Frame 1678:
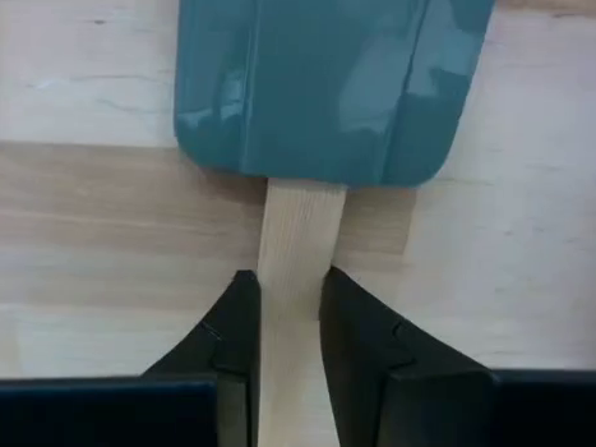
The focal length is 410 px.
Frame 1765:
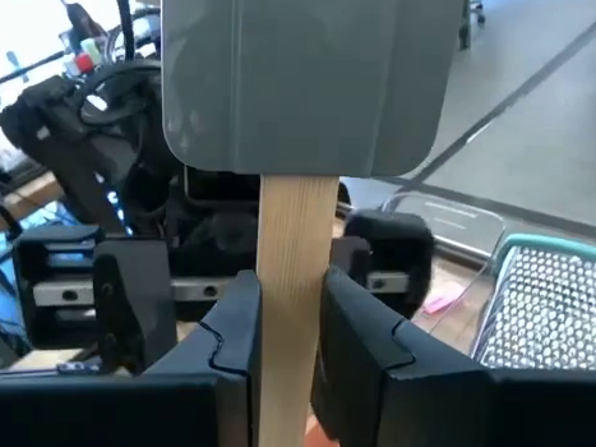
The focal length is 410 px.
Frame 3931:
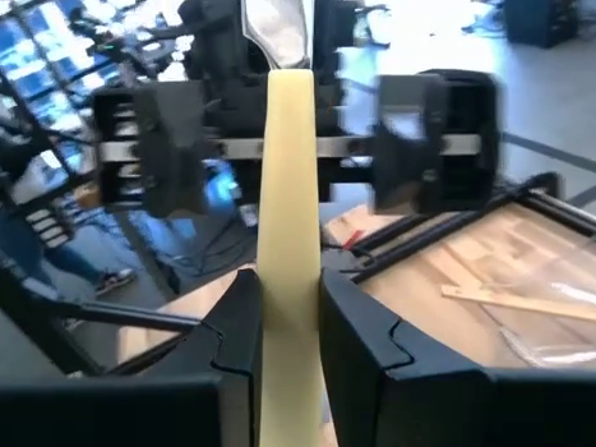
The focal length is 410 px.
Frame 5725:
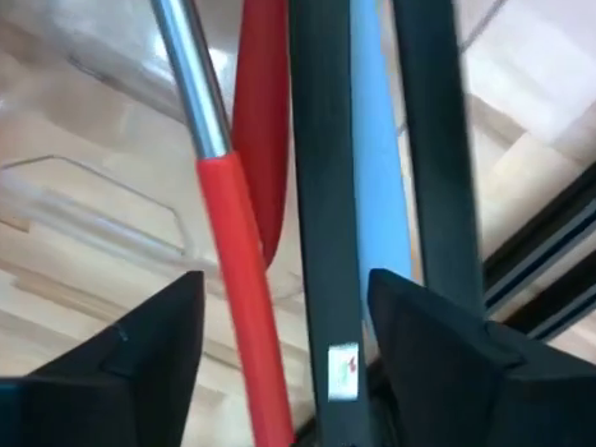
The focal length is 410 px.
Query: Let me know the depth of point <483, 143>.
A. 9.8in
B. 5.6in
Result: A.
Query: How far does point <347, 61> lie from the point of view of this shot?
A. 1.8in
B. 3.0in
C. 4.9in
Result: C.
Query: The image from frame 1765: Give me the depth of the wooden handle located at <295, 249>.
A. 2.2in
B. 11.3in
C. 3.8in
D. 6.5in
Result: C.
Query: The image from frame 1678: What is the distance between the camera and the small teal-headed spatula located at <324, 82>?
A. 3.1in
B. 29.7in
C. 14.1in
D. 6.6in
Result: A.
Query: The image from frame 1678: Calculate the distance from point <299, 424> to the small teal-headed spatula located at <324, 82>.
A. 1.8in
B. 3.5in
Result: B.
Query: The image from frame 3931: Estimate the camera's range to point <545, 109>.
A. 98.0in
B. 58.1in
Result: A.
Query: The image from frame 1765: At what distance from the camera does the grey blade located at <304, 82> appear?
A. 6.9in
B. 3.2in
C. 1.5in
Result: B.
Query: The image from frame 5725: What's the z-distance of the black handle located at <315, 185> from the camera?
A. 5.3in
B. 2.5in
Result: A.
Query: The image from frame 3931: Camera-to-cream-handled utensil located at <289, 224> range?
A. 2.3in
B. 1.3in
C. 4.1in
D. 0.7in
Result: C.
